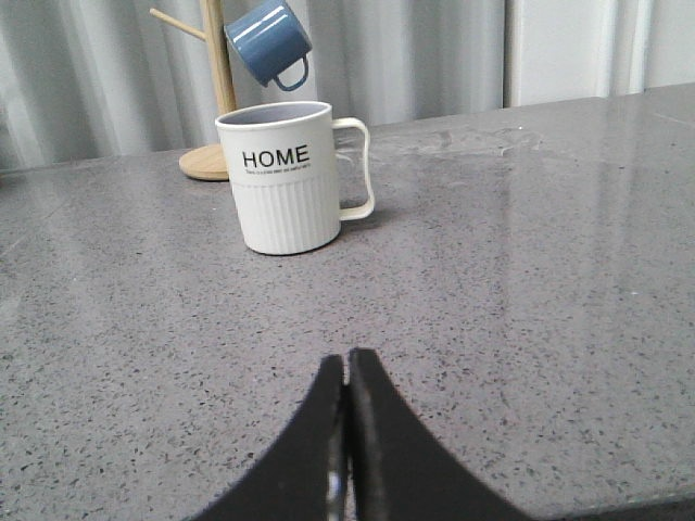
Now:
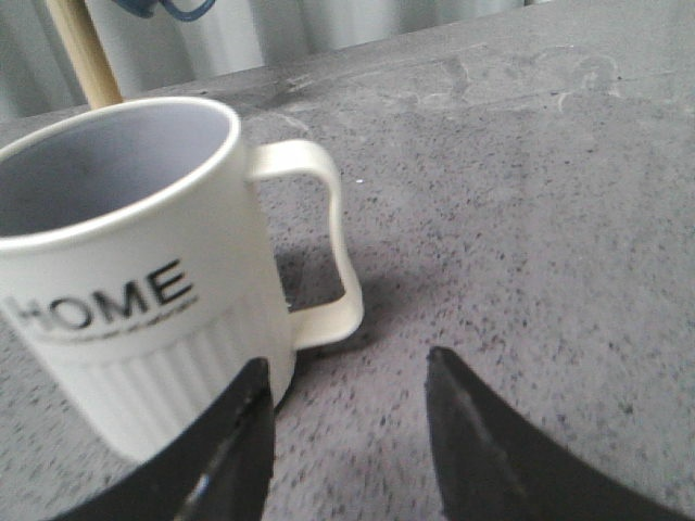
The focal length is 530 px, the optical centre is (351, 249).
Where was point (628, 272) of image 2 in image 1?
[508, 207]
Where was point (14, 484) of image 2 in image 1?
[206, 261]
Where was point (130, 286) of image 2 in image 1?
[289, 150]
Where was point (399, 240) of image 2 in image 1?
[397, 198]
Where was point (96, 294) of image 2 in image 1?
[277, 151]
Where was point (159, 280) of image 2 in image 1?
[299, 151]
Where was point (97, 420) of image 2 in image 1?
[255, 224]
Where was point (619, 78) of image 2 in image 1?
[541, 142]
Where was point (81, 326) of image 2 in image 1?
[268, 165]
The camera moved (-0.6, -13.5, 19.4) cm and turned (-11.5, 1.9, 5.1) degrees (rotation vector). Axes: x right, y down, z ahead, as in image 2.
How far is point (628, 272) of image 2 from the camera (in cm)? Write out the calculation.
Match in image 1: (508, 207)
Lens distortion: small
Without the rotation = (508, 207) rotated by (11.5, -1.9, -5.1) degrees = (486, 84)
Disparity in y = 84 − 272 = -188 px
Pixels from centre = 84 − 249 = -165 px
Depth = (focal length × move down − pixels from centre × move ahead) / disparity = (530 × (-13.5) − (-165) × 19.4) / (-188) = (-7155 − (-3201)) / (-188) = -3954 / (-188) = 21.0 cm
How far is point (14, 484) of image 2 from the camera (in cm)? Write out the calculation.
Match in image 1: (206, 261)
Lens distortion: small
Without the rotation = (206, 261) rotated by (11.5, -1.9, -5.1) degrees = (182, 167)
Disparity in y = 167 − 484 = -317 px
Pixels from centre = 167 − 249 = -82 px
Depth = (focal length × move down − pixels from centre × move ahead) / disparity = (530 × (-13.5) − (-82) × 19.4) / (-317) = (-7155 − (-1590.8)) / (-317) = -5564.2 / (-317) = 17.6 cm
